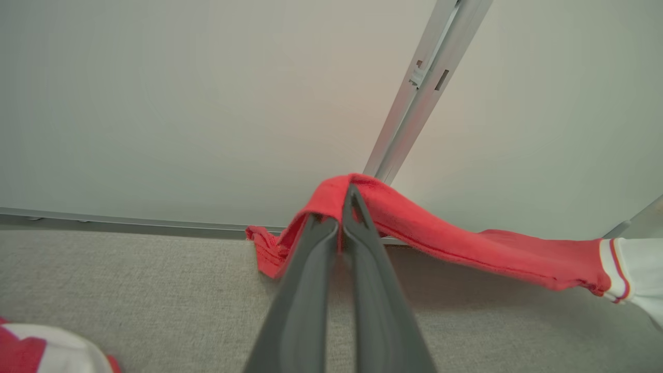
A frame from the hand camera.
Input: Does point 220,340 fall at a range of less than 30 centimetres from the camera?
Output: Yes
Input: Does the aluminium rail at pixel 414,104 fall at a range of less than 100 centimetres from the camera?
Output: Yes
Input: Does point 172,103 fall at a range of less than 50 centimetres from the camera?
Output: Yes
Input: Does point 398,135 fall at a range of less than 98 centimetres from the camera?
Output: Yes
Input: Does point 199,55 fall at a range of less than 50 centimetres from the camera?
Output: Yes
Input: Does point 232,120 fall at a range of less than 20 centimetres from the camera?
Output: No
